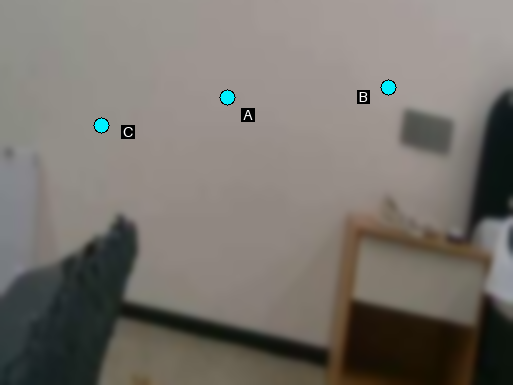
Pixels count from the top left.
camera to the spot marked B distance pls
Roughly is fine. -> 1.6 m or so.
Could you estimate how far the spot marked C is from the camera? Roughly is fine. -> Roughly 1.6 m.
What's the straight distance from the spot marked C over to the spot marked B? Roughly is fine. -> Close to 1.0 m.
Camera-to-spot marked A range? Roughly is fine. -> Approximately 1.6 m.
